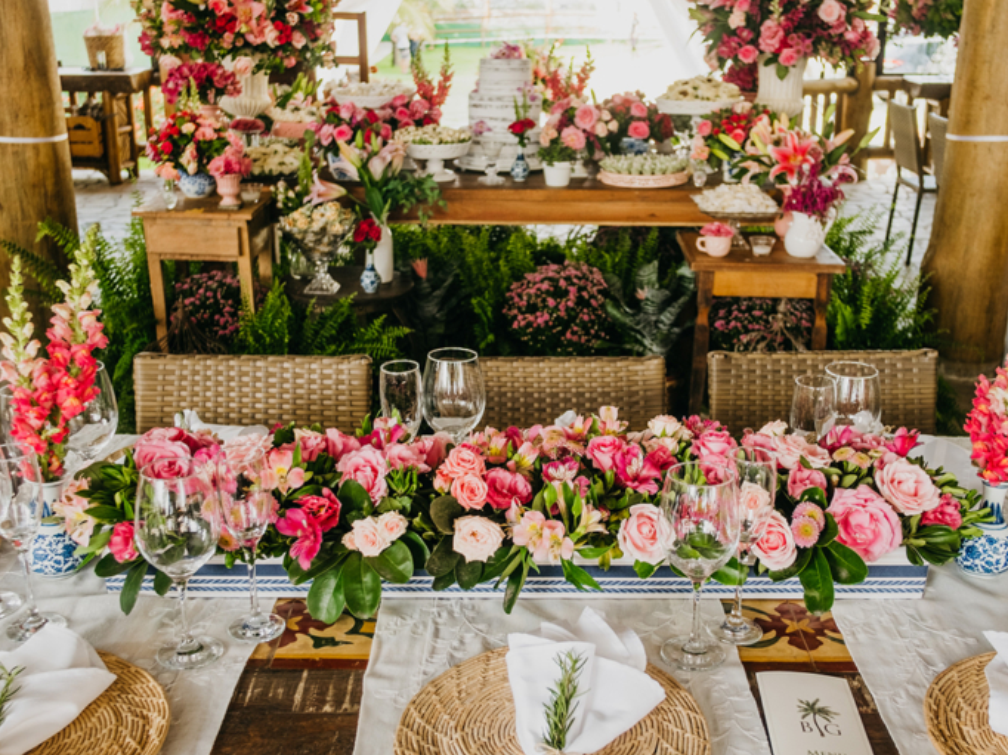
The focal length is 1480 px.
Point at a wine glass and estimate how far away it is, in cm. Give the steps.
Location: (699, 551)
Endpoints: (693, 671), (701, 464)
Size in pixels = sqrt((701 - 693)^2 + (671 - 464)^2) = 207 px
True size ≈ 22.0 cm
Distance = focal length * true size / size in pixels = 1480 * 22.0 / 207 = 157.3 cm
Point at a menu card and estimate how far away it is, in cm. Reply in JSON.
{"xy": [818, 730], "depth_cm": 150.2}
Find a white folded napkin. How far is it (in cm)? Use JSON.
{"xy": [590, 712], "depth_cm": 149.6}
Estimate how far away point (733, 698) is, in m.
1.56
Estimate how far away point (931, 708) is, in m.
1.53
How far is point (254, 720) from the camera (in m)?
1.51
